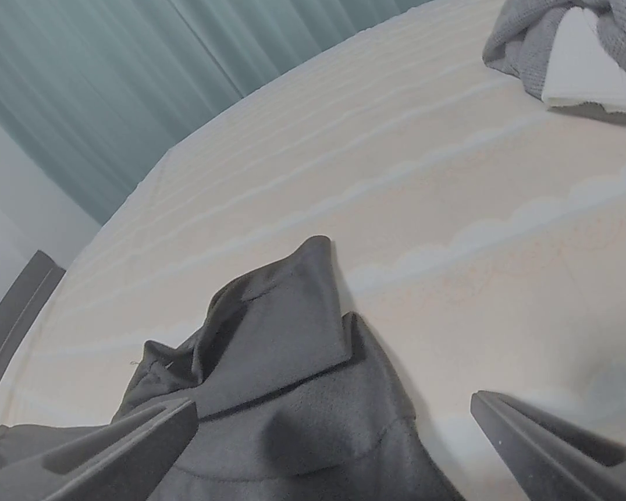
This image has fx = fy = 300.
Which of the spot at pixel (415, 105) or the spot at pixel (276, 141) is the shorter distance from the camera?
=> The spot at pixel (415, 105)
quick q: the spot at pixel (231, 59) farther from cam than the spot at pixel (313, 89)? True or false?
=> True
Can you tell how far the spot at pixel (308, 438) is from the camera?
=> 10.3 cm
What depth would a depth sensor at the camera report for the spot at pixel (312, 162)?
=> 27.9 cm
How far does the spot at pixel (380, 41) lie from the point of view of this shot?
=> 55.9 cm
